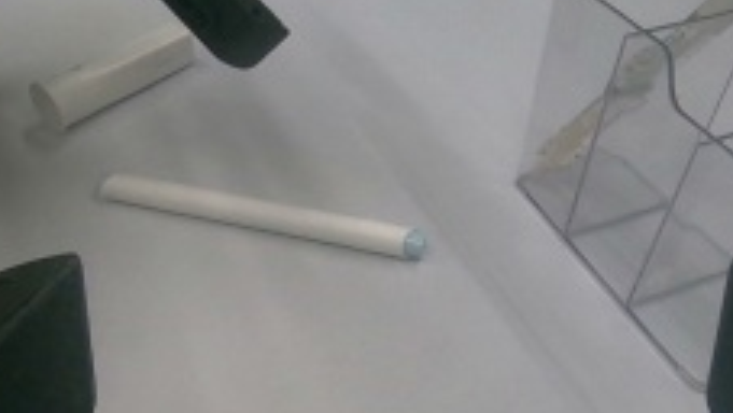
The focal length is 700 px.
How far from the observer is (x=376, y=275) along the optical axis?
0.283 meters

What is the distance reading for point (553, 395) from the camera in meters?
0.246

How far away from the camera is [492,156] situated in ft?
1.130

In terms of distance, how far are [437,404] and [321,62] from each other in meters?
0.224

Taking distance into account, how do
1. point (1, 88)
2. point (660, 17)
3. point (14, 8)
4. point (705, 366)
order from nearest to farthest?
point (705, 366) → point (660, 17) → point (1, 88) → point (14, 8)

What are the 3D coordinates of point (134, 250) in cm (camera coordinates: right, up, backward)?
(-9.8, -1.8, -28.8)

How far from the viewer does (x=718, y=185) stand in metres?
0.216

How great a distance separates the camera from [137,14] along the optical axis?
43.4 centimetres

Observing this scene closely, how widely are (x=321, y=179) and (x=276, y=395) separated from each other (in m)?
0.117

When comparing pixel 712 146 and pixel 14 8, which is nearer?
pixel 712 146

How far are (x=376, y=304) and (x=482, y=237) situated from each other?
6.0cm

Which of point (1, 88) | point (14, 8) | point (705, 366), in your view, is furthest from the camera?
point (14, 8)

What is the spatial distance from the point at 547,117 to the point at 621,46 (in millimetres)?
57

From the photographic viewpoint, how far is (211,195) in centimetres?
29.8

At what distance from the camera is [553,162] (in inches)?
11.64

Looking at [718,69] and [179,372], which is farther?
[718,69]

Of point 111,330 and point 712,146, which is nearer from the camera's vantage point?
point 712,146

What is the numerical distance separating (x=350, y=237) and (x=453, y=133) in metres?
0.098

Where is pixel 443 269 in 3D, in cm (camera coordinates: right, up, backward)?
(3.1, -2.6, -28.8)

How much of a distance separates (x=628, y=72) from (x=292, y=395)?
158mm

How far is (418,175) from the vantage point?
13.04 inches

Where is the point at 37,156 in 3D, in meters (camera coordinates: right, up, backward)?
(-0.159, 0.024, -0.330)

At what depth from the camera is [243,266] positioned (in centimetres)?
28.4
